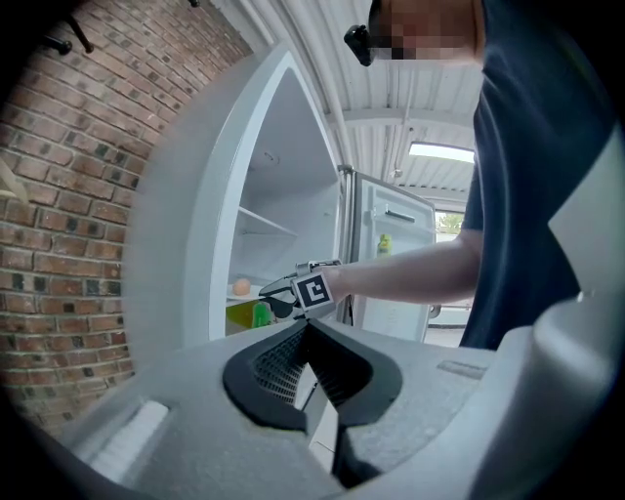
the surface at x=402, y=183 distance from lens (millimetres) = 2722
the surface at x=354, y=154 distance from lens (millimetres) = 2217
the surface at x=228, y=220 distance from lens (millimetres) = 104
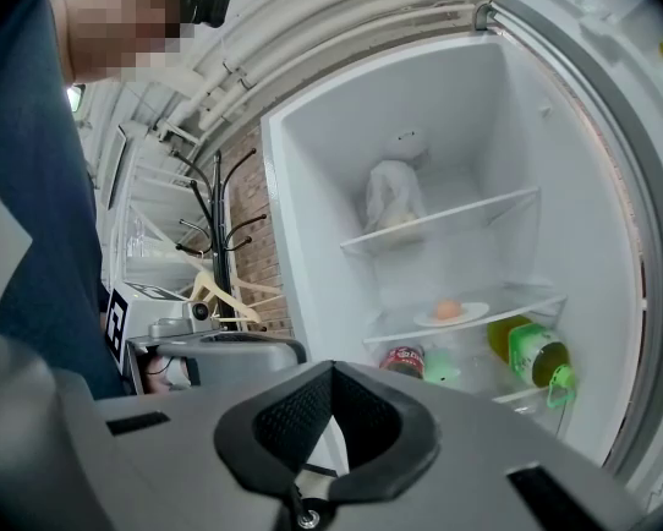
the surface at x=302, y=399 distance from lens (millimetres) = 74
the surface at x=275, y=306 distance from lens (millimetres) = 1074
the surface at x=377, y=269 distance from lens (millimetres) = 627
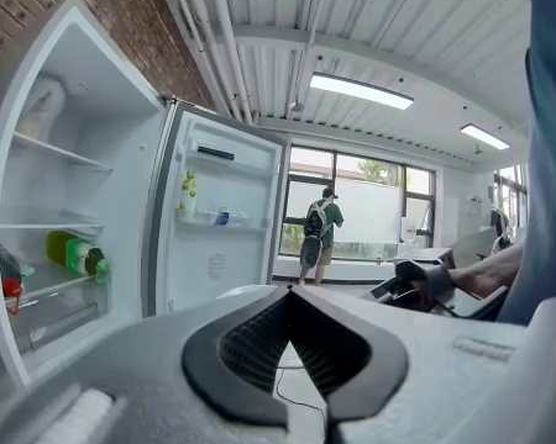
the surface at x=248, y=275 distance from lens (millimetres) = 760
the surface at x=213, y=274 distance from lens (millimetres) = 677
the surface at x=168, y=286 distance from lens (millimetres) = 579
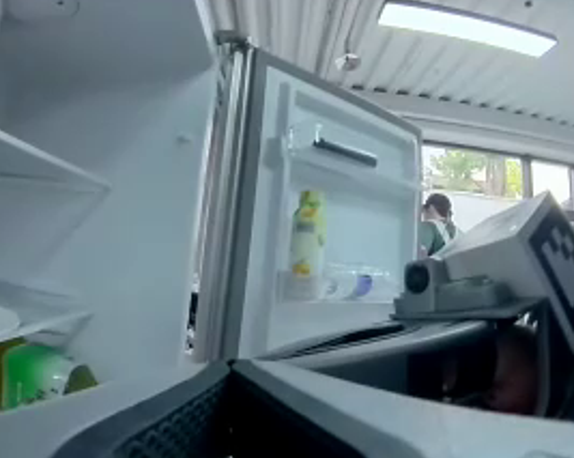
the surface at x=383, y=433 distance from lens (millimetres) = 68
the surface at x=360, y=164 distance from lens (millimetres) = 553
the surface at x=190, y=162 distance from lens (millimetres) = 479
